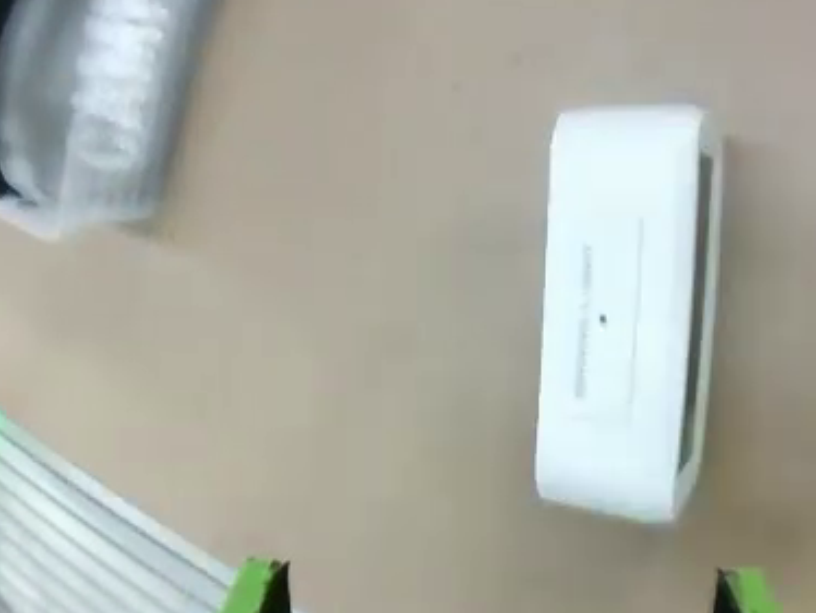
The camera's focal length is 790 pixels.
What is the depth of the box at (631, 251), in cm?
25.5
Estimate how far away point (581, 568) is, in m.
0.331
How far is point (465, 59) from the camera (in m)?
0.324
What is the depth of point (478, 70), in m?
0.322
